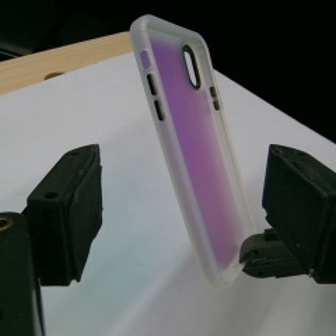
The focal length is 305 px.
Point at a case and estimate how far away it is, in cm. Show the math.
Position in the image: (191, 147)
Edge pixels: (162, 21), (235, 276)
Size in the image = √((235 − 162)² + (276 − 21)²) = 265 px
Actual size ≈ 15.4 cm
Distance = focal length × actual size / size in the image = 305 × 15.4 / 265 = 17.7 cm
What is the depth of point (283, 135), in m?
0.483
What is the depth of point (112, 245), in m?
0.288
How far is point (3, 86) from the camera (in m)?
0.432
